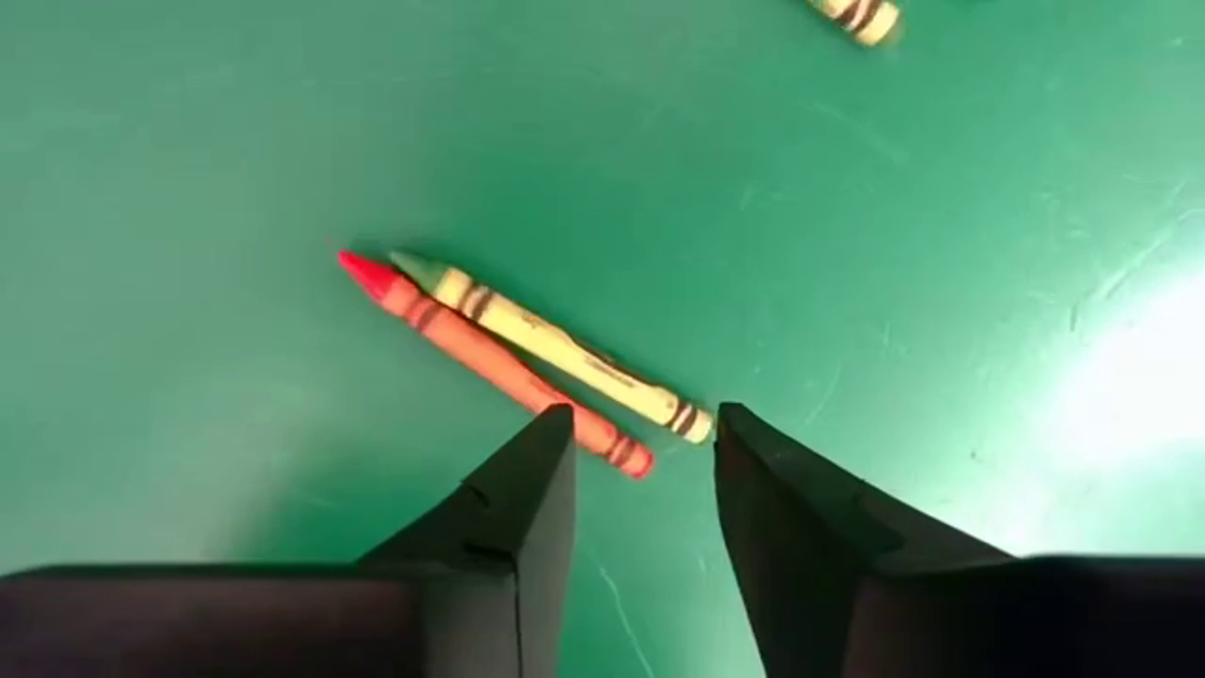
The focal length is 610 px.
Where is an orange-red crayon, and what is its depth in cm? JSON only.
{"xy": [428, 317], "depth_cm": 14.1}
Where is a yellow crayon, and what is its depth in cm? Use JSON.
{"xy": [445, 281], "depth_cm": 13.9}
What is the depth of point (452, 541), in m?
0.061
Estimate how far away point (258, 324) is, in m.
0.142
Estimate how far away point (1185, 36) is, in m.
0.159
